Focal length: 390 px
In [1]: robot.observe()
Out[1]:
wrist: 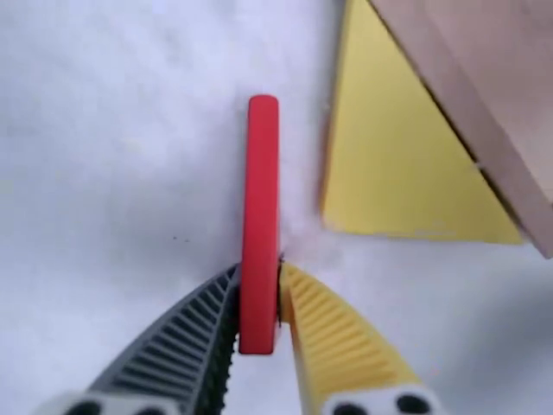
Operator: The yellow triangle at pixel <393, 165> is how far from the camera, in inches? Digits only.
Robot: 4.7
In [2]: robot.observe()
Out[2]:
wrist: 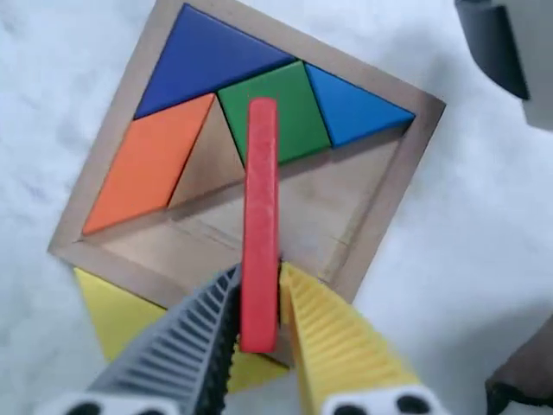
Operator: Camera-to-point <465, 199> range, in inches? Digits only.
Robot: 6.6
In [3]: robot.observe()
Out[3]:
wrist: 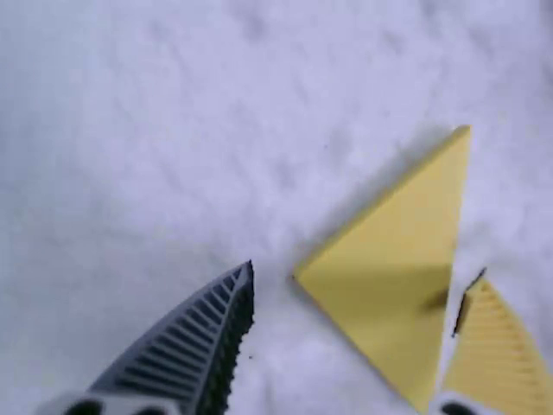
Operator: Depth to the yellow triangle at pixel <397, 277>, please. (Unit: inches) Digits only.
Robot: 4.7
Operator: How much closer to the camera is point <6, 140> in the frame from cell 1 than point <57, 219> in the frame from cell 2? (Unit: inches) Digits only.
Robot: 1.8
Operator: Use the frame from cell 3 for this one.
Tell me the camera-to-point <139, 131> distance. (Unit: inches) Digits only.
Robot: 4.9
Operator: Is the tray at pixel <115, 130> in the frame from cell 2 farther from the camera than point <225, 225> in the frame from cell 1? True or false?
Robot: True.
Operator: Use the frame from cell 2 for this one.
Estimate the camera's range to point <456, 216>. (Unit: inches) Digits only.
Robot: 6.6
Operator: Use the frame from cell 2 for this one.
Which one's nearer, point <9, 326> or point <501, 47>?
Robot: point <501, 47>
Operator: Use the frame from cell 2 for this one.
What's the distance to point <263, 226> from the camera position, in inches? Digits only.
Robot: 4.3
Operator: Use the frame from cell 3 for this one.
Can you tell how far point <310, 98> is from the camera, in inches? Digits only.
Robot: 4.7
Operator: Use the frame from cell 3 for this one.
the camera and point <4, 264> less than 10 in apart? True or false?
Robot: True.
